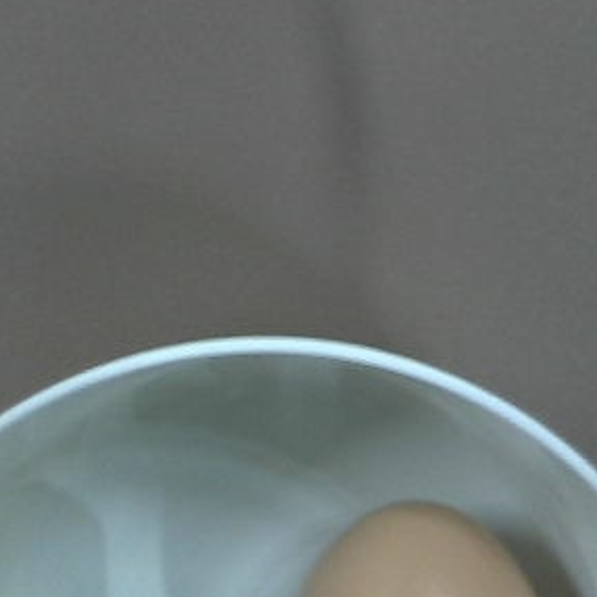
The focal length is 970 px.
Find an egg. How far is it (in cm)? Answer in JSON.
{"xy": [416, 583], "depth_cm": 13.9}
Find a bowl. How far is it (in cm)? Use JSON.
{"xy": [157, 502], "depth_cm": 16.3}
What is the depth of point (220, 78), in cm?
16.9
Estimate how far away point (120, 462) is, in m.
0.161
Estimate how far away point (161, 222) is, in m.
0.169
